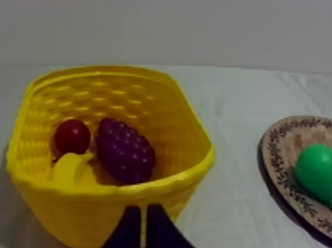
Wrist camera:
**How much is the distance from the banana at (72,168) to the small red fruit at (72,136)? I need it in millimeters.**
47 millimeters

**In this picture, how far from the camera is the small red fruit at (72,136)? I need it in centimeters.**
39.6 centimeters

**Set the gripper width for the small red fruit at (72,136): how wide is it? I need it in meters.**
0.048 meters

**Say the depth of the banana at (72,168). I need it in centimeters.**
37.0 centimeters

